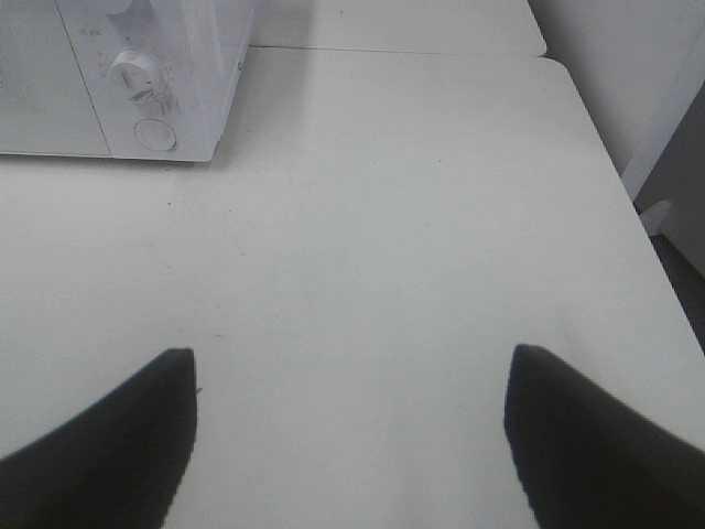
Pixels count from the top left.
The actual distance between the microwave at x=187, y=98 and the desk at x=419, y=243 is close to 23 centimetres.
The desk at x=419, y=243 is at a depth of 47 centimetres.
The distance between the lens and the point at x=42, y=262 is 44 centimetres.
